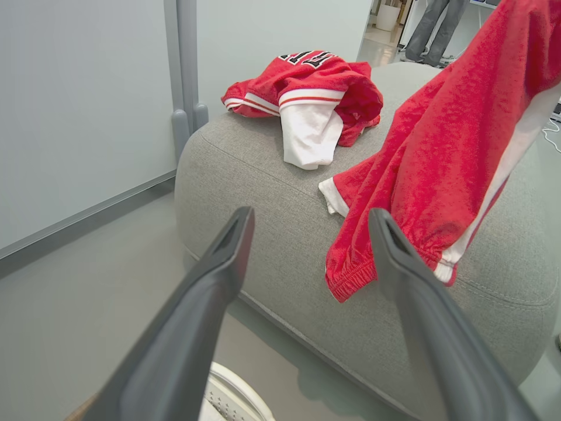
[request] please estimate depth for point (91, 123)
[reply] 0.550 m
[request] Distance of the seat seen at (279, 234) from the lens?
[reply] 0.361 m
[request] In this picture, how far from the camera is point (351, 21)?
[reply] 1.143 m
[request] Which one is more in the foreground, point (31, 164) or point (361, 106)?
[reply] Point (361, 106)
